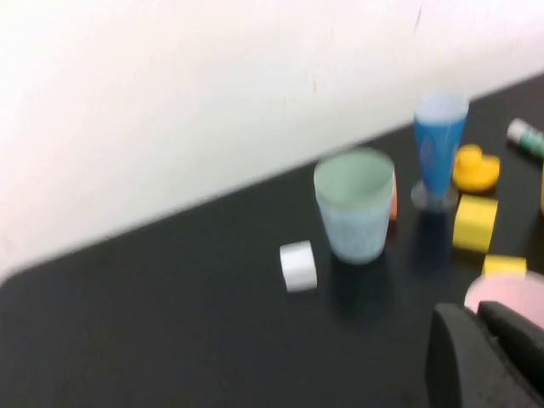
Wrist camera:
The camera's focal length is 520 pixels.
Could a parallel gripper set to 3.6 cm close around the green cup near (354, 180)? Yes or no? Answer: no
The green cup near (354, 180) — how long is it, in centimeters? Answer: Roughly 12.3 cm.
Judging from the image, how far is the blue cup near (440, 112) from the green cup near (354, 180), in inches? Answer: roughly 4.5 in
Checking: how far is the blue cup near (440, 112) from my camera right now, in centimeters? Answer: Depth: 54.5 cm.
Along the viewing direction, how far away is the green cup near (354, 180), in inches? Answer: Approximately 21.9 in.
